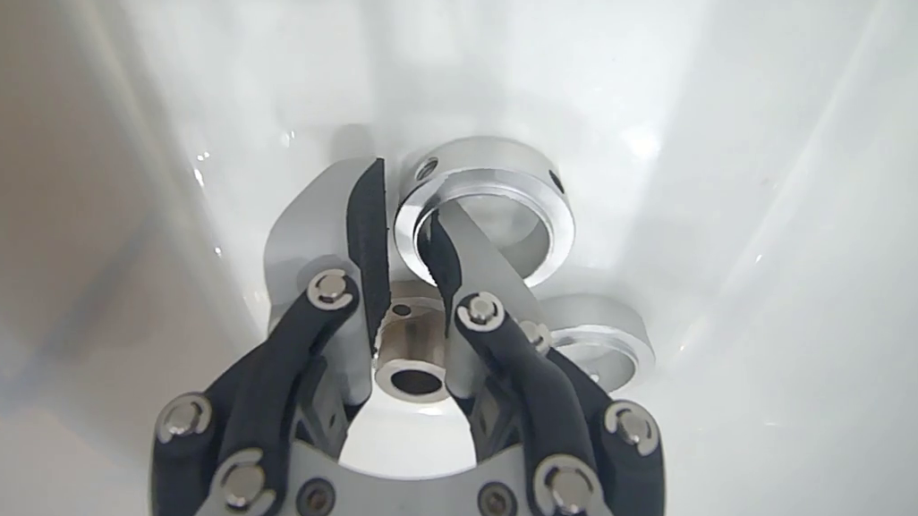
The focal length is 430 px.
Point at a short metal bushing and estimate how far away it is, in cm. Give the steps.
Position in the image: (407, 370)
Endpoints: (406, 281), (412, 404)
Apparent size = √((412 − 406)² + (404 − 281)²) = 123 px
Actual size ≈ 4.6 cm
Depth = focal length × actual size ÷ apparent size = 430 × 4.6 ÷ 123 = 16.1 cm
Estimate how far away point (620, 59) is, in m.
0.10
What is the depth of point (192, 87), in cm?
11.3
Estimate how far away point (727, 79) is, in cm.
9.8
